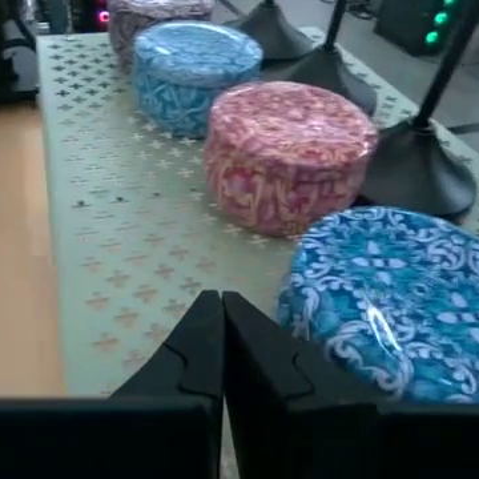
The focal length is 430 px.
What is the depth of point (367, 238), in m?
0.113
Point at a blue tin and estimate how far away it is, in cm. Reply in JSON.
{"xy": [198, 57], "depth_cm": 19.1}
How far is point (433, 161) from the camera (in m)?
0.183
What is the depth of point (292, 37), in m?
0.280
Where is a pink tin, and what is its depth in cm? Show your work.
Location: (293, 137)
Edge pixels: (209, 129), (360, 186)
Apparent span = √((360 - 209)² + (186 - 129)²) = 161 px
Physical span ≈ 5.7 cm
Depth = focal length · physical span / apparent span = 430 · 5.7 / 161 = 15.2 cm
